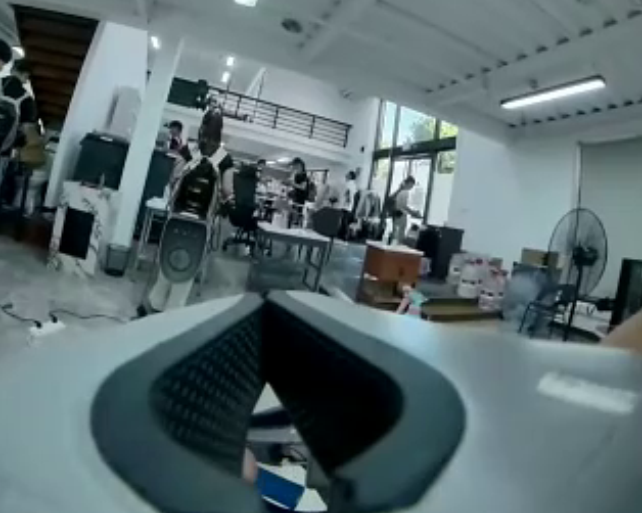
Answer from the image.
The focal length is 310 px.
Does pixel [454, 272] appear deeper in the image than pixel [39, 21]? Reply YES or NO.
YES.
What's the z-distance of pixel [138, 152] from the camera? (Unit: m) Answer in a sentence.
Looking through the camera, pixel [138, 152] is about 2.6 metres away.
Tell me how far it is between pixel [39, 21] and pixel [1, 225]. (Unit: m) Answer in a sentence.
The segment joining pixel [39, 21] and pixel [1, 225] has a length of 2.7 metres.
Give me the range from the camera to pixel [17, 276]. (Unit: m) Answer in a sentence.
The picture puts pixel [17, 276] at a depth of 1.8 metres.
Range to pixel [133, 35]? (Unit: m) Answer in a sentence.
Relative to the camera, pixel [133, 35] sits at a depth of 2.9 metres.
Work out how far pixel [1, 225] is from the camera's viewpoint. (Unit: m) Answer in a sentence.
In camera coordinates, pixel [1, 225] has a depth of 2.2 metres.
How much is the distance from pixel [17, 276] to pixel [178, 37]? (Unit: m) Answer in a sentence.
A string stretched from pixel [17, 276] to pixel [178, 37] would measure 2.9 metres.
